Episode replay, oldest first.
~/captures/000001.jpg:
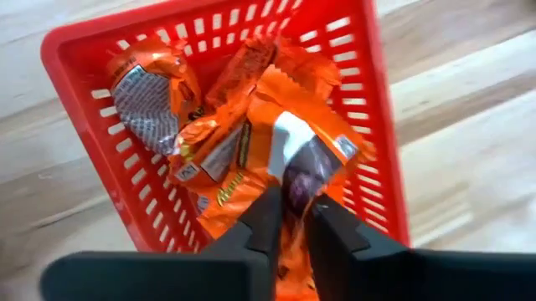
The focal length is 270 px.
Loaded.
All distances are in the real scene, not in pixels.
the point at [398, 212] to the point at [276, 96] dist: 80 millimetres
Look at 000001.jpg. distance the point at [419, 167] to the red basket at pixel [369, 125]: 106 millimetres
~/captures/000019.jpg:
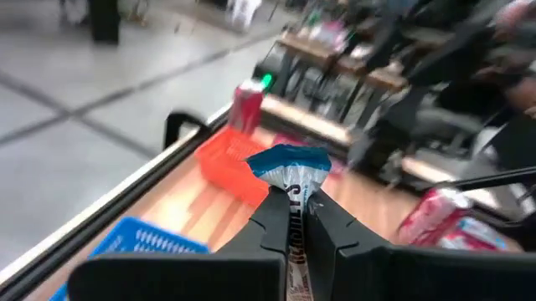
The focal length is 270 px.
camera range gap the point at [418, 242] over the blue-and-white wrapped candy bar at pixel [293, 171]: 388 millimetres
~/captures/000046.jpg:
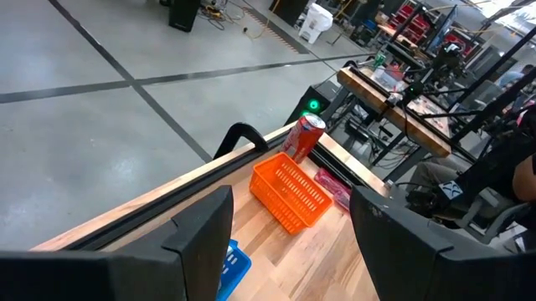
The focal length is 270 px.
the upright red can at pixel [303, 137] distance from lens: 620 millimetres
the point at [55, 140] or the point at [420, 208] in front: the point at [420, 208]
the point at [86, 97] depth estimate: 1688 millimetres
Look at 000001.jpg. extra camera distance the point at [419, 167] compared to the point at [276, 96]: 101 millimetres
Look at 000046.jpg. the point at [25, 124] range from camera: 1364 millimetres
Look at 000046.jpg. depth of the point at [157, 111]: 1911 millimetres
